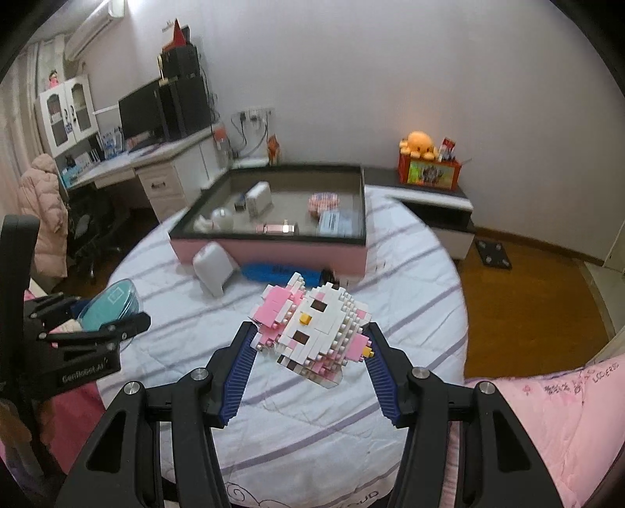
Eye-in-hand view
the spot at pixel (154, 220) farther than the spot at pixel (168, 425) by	1.717 m
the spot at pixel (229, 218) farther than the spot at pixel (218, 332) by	0.102 m
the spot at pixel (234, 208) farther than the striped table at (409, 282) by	0.158 m
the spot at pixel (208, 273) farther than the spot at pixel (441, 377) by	0.086 m
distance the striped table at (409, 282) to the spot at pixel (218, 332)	0.238 m
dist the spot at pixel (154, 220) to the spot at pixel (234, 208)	1.955 m
